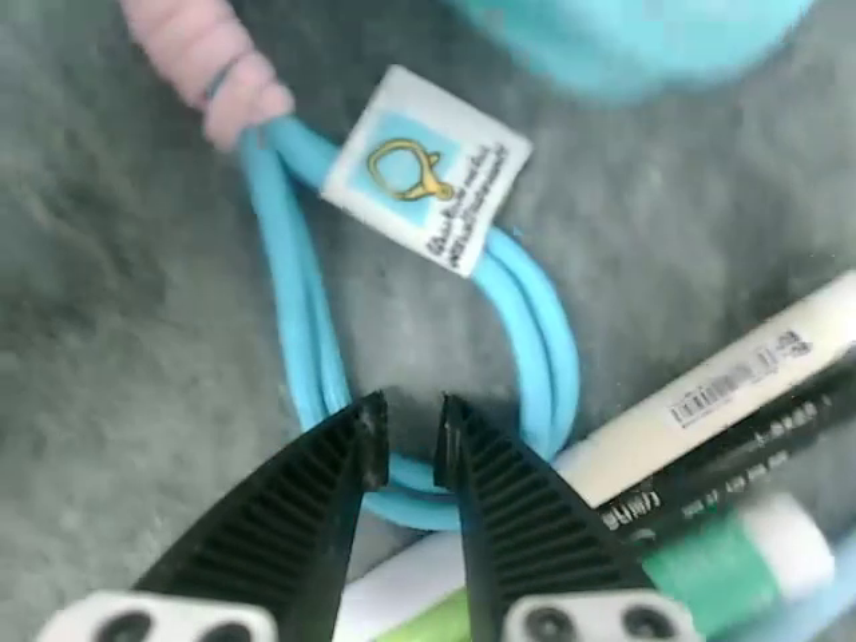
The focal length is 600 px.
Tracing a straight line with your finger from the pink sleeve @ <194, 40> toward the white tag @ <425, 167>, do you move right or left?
right

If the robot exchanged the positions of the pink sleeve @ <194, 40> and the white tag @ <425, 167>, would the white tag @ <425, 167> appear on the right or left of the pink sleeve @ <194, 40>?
left

